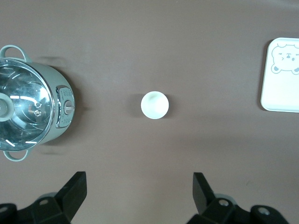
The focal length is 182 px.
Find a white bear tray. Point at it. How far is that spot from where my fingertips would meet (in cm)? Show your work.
Where the fingertips would meet: pixel (139, 182), depth ≈ 16.4 cm
White bear tray: pixel (281, 93), depth ≈ 56.0 cm
Ahead = object depth - fingertip depth = 56.0 - 16.4 = 39.6 cm
Right of the fingertips ≈ 41.9 cm
Down from the fingertips ≈ -12.5 cm
Distance = sqrt(ahead^2 + right^2 + down^2) = sqrt(39.6^2 + 41.9^2 + (-12.5)^2) = 59.0 cm
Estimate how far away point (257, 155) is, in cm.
59.4
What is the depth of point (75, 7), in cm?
55.9
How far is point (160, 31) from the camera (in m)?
0.558
